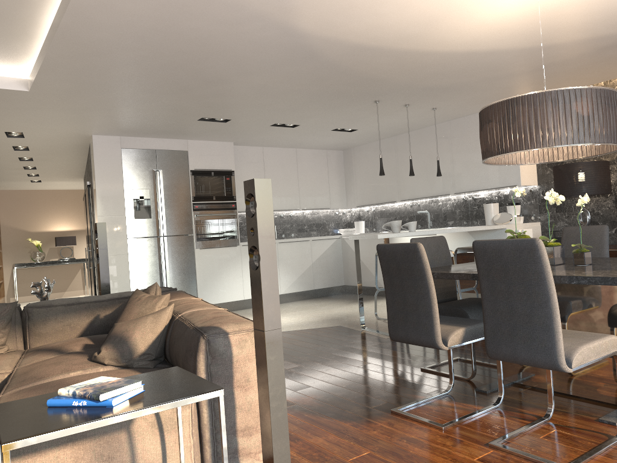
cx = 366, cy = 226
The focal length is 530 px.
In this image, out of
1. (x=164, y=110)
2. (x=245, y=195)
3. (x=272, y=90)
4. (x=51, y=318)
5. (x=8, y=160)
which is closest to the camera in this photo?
(x=245, y=195)

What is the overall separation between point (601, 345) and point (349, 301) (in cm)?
580

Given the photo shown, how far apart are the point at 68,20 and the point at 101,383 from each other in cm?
265

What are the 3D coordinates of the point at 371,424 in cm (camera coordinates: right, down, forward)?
(2, 107, 286)

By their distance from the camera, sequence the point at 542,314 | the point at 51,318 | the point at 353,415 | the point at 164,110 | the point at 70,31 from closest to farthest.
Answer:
the point at 542,314 → the point at 353,415 → the point at 70,31 → the point at 51,318 → the point at 164,110

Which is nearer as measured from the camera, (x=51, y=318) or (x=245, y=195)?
(x=245, y=195)

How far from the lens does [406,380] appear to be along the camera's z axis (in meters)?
3.64

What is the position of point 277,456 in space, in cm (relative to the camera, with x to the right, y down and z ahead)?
(-34, 87, 201)

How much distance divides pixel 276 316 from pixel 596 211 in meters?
5.15

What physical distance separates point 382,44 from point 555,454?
3.14 m

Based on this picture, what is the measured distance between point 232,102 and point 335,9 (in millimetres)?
2485

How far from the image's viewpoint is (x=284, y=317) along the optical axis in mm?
6860

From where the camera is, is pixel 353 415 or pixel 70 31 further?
pixel 70 31

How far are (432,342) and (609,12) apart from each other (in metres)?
2.81

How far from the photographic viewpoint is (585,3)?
3651 millimetres

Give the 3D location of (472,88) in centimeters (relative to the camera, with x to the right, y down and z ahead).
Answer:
(114, -149, 576)

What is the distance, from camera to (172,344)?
2.69 meters

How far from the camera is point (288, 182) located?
344 inches

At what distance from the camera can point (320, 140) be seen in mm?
8237

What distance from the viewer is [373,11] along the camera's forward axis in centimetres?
354

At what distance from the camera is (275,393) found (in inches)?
79.5

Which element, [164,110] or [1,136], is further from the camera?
[1,136]

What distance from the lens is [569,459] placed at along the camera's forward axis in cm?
228
